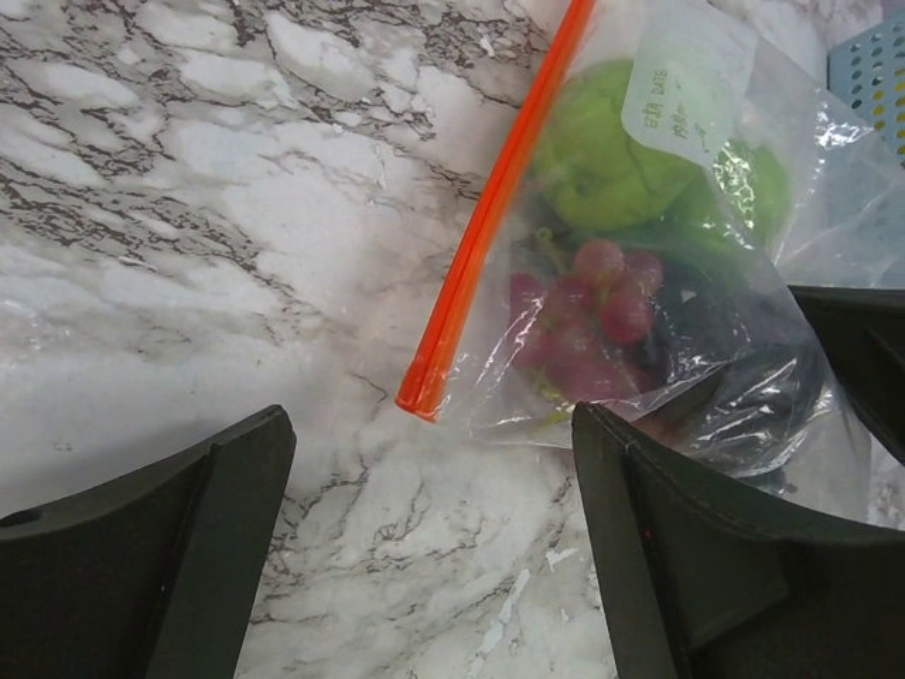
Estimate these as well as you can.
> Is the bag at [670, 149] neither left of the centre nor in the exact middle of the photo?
yes
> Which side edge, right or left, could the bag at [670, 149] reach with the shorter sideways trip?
right
